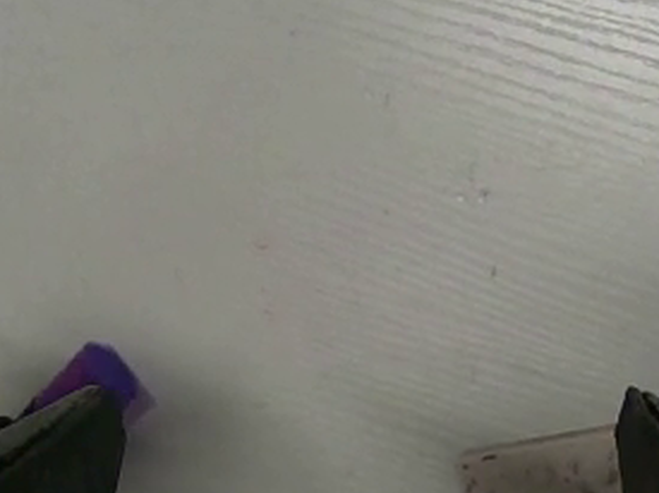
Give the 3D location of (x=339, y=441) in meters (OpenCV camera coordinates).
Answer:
(0.003, 0.063, 0.299)

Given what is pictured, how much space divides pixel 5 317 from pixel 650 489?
279 mm

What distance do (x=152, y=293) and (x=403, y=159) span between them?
0.333ft

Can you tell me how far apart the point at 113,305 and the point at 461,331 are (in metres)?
0.13

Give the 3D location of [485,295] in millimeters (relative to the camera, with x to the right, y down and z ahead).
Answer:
(47, 15, 277)

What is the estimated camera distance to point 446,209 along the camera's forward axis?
0.921 feet

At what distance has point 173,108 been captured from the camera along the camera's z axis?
12.51 inches

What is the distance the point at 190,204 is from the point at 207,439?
79mm

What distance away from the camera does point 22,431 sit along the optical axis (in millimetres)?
124

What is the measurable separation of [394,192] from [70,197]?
0.12m

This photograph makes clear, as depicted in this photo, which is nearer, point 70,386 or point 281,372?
point 281,372

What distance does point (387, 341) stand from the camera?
29.1 centimetres

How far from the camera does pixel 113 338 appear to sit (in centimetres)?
33.4

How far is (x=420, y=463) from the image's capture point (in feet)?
0.94

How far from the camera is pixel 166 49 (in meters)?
0.32

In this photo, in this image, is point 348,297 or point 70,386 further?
point 70,386

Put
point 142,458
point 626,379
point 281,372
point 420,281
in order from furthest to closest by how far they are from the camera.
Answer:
point 142,458, point 281,372, point 420,281, point 626,379

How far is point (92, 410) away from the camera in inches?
5.45

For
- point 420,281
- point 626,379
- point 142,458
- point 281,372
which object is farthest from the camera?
point 142,458

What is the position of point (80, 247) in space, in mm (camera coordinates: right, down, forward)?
(-87, 1, 337)

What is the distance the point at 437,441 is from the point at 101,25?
178 millimetres

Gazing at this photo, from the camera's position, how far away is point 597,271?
0.26m

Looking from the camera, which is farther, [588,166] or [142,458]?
[142,458]
